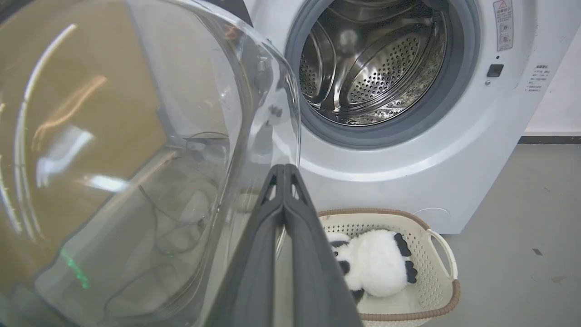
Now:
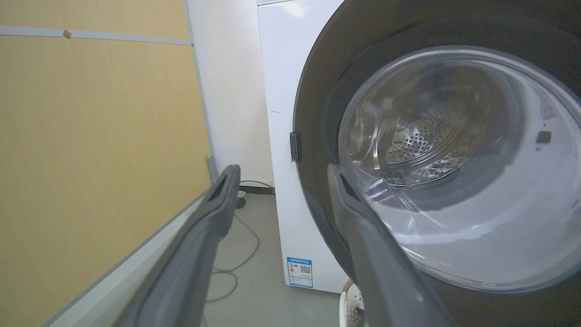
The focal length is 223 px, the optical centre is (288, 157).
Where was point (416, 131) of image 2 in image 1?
[374, 70]
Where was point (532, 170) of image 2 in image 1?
[479, 105]
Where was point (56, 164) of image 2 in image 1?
out of view
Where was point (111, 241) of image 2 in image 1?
[60, 208]
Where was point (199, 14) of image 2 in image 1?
out of view
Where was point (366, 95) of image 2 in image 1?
[319, 25]
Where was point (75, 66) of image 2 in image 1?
out of view
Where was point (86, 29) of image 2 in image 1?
out of view
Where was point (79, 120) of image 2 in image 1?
out of view
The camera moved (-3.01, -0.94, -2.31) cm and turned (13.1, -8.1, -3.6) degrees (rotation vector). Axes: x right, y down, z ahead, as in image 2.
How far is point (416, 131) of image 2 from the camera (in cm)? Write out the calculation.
In image 1: (374, 70)
Lens distortion: small
Corrected for the turn = (374, 70) rotated by (-13.1, 8.1, 3.6) degrees = (410, 128)
Disparity in x = 410 - 416 = -6 px, too small to triangulate
Depth: about 44.2 cm
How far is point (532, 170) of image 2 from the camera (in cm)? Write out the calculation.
In image 1: (479, 105)
Lens distortion: too large to triangulate
Depth: about 38.7 cm
